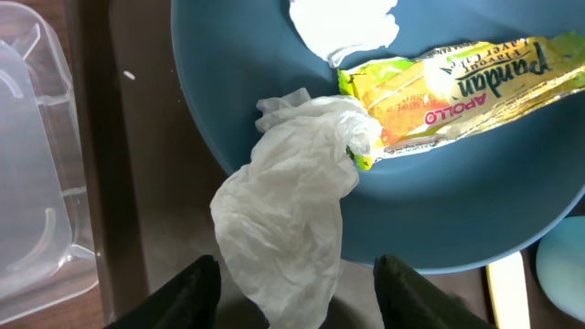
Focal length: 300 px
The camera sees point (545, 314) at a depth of 17.5 centimetres.
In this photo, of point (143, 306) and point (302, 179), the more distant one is point (302, 179).
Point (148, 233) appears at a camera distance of 14.6 centimetres.
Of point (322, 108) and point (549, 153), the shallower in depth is point (322, 108).
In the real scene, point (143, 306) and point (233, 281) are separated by 9.1 centimetres, point to point.
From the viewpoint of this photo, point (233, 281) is 15.0 centimetres away.
